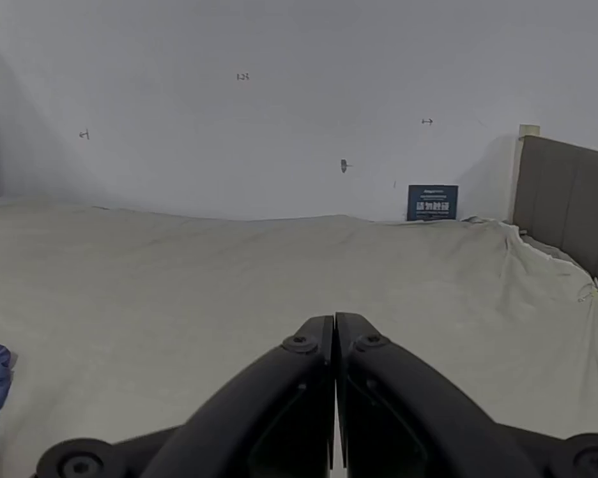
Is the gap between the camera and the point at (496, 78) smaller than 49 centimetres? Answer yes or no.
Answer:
no
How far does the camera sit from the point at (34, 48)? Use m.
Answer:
around 1.104 metres
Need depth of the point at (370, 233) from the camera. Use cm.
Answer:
around 106.6 centimetres
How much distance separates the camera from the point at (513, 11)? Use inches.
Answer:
around 35.8 inches
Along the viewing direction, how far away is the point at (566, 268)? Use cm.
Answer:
around 67.3 centimetres
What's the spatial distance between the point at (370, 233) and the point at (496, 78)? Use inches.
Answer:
around 26.8 inches
